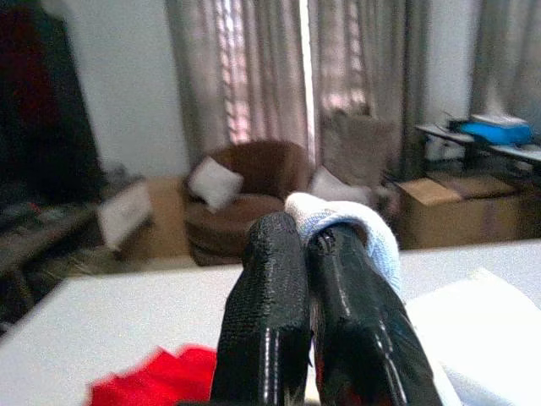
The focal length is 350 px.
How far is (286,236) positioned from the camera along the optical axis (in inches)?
3.12

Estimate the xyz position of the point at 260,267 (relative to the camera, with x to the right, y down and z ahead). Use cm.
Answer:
(-0.2, 1.2, 6.8)

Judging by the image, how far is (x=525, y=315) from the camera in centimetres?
45.4

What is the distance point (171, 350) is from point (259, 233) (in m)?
0.45

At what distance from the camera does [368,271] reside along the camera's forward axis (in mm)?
68

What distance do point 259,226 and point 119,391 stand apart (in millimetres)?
381

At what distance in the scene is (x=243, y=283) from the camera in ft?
0.22

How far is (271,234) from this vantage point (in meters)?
0.08

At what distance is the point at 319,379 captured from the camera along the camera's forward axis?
0.07m

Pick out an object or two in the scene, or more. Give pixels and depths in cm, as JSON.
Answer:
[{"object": "white garment", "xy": [385, 245], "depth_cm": 8.4}]

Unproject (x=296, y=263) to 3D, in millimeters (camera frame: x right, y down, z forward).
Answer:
(5, 12, 71)

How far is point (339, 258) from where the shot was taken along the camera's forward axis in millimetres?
71

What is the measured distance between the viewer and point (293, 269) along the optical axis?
0.07 m

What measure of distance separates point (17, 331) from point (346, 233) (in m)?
0.67
